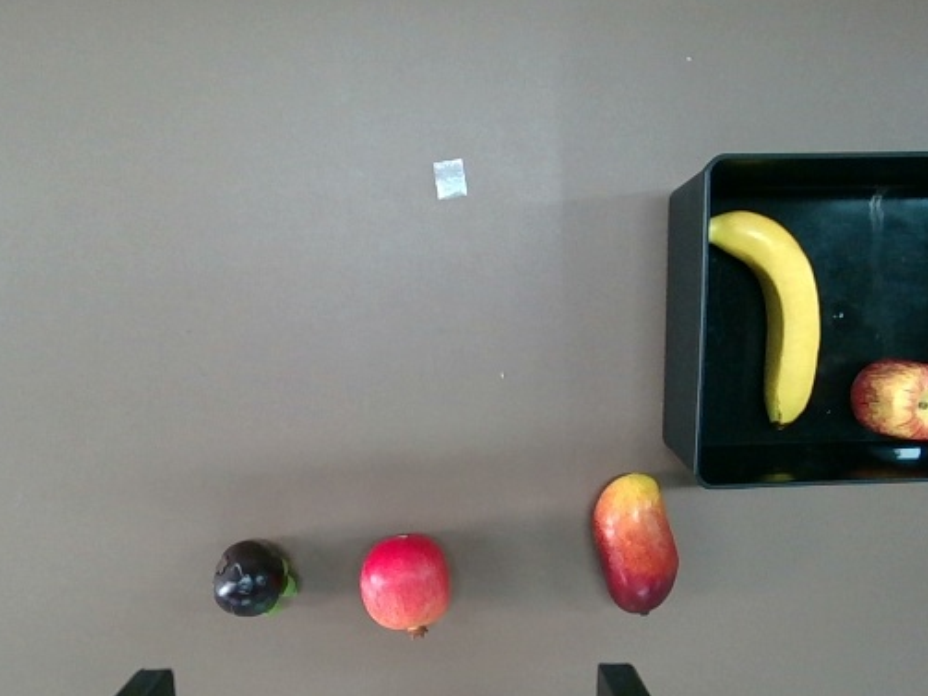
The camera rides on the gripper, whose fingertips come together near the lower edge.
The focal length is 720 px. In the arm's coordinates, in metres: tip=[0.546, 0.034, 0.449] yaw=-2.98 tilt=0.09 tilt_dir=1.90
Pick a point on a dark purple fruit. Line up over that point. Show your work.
Dark purple fruit: at (251, 580)
Where the gripper would land: (415, 392)
Offset right in the image ≈ -0.138 m
Offset up in the image ≈ -0.144 m
Image right, in the arm's axes = (cos(yaw), sin(yaw)) = (cos(-2.98), sin(-2.98)) = (-0.987, -0.161)
Image up, in the arm's axes = (-sin(yaw), cos(yaw)) = (0.161, -0.987)
Move = offset right × image right + offset up × image up = -0.138 × (-0.987, -0.161) + (-0.144) × (0.161, -0.987) = (0.113, 0.164) m
Goal = tip + move = (0.546, 0.034) + (0.113, 0.164) = (0.659, 0.198) m
Length of the move = √(0.113² + 0.164²) = 0.199 m
Lined up already (within 0.02 m)? 0.199 ≥ 0.02, so no
